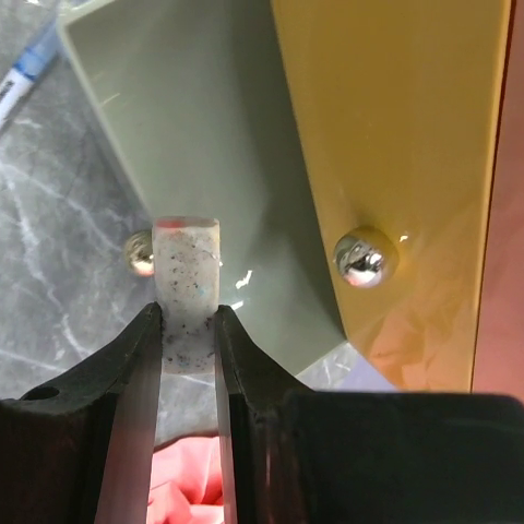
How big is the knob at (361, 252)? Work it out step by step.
True size ≈ 2.1 cm
Endpoints: (348, 232), (381, 281)
Size in pixels = √((381 - 348)² + (281 - 232)²) = 59 px
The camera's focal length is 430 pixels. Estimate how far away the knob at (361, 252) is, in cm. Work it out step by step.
Distance = focal length × true size / size in pixels = 430 × 2.1 / 59 = 15.3 cm
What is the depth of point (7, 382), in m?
0.286
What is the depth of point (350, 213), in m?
0.170
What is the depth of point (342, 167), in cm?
15.8
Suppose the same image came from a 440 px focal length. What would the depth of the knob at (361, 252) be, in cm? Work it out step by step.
Distance = focal length × true size / size in pixels = 440 × 2.1 / 59 = 15.7 cm
